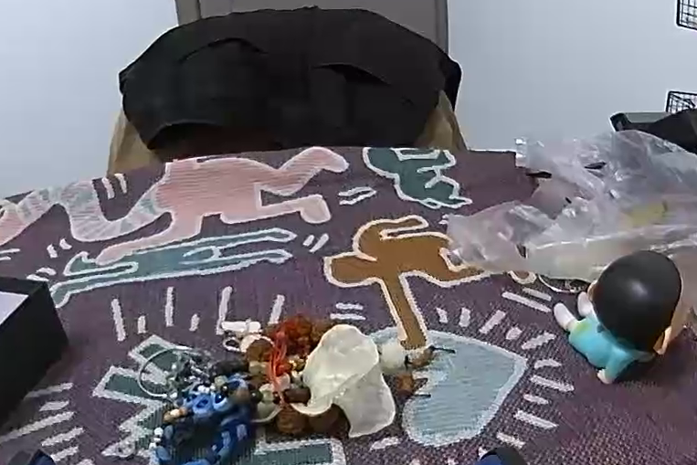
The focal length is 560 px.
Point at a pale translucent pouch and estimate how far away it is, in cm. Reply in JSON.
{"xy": [351, 383], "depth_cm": 30.3}
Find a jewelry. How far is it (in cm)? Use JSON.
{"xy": [256, 396], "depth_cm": 32.4}
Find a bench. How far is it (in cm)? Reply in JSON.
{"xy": [575, 433], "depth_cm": 29.2}
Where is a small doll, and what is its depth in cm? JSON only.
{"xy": [626, 324], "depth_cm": 29.1}
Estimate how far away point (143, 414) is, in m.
0.35
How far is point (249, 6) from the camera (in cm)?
159.3
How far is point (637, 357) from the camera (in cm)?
30.2
